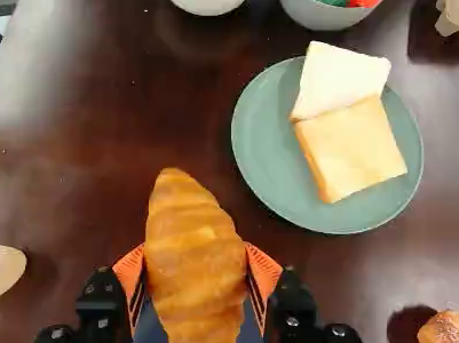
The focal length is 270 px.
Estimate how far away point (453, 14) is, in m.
0.394
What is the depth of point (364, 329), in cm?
32.5
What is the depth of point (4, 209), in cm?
34.2
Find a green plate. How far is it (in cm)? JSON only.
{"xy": [272, 166], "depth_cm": 36.2}
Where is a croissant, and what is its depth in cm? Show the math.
Location: (194, 248)
Edge pixels: (148, 279), (244, 279)
Size in pixels = 244 - 148 = 96 px
Actual size ≈ 5.7 cm
Distance = focal length · actual size / size in pixels = 270 · 5.7 / 96 = 16.0 cm
